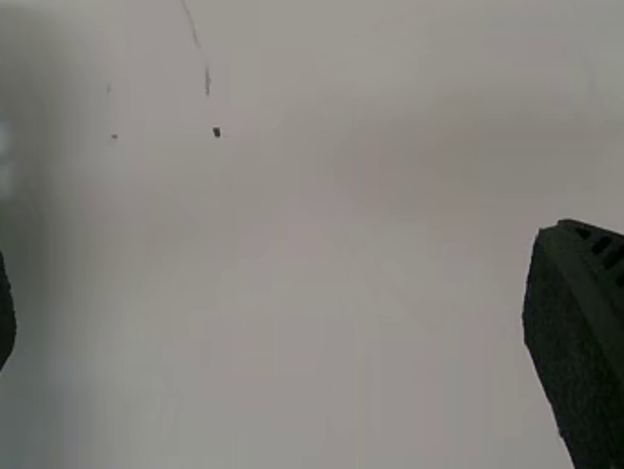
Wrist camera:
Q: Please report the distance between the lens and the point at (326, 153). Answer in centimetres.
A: 40 centimetres
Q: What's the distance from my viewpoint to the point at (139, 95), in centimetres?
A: 41 centimetres
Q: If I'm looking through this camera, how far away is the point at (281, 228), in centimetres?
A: 38 centimetres
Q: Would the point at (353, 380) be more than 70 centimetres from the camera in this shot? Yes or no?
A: no
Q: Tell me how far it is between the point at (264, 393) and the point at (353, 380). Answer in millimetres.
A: 44 millimetres
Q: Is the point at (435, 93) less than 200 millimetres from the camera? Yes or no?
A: no
